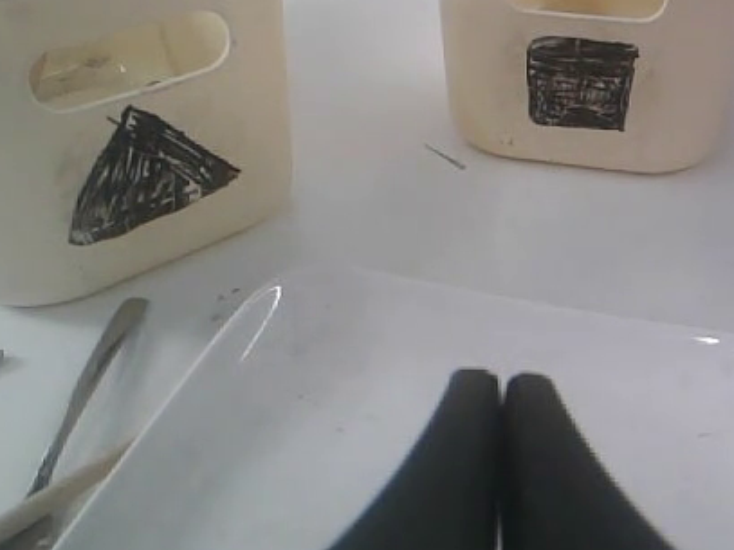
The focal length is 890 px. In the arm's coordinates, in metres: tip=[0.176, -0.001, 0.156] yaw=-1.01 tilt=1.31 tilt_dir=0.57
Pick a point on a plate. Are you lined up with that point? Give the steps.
Plate: at (725, 433)
Where the gripper would land, going straight down: below the image
Error right in the image ≈ 0.087 m
Error up in the image ≈ 0.158 m
Image right, in the arm's axes = (cos(yaw), sin(yaw)) = (cos(-1.01), sin(-1.01)) = (0.532, -0.847)
Image up, in the arm's axes = (-sin(yaw), cos(yaw)) = (0.847, 0.532)
Move = error right × image right + error up × image up = 0.087 × (0.532, -0.847) + 0.158 × (0.847, 0.532) = (0.180, 0.010) m
Goal = tip + move = (0.176, -0.001) + (0.180, 0.010) = (0.356, 0.009) m
Distance to move = √(0.180² + 0.010²) = 0.180 m
Lined up (within 0.02 m)? 0.180 ≥ 0.02, so no
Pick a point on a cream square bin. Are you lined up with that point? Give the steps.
Cream square bin: at (581, 85)
Where the gripper would land, going straight down: below the image
Error right in the image ≈ 0.044 m
Error up in the image ≈ 0.360 m
Image right, in the arm's axes = (cos(yaw), sin(yaw)) = (cos(-1.01), sin(-1.01)) = (0.532, -0.847)
Image up, in the arm's axes = (-sin(yaw), cos(yaw)) = (0.847, 0.532)
Move = error right × image right + error up × image up = 0.044 × (0.532, -0.847) + 0.360 × (0.847, 0.532) = (0.328, 0.154) m
Goal = tip + move = (0.176, -0.001) + (0.328, 0.154) = (0.504, 0.153) m
Distance to move = √(0.328² + 0.154²) = 0.362 m
Lined up (within 0.02 m)? 0.362 ≥ 0.02, so no
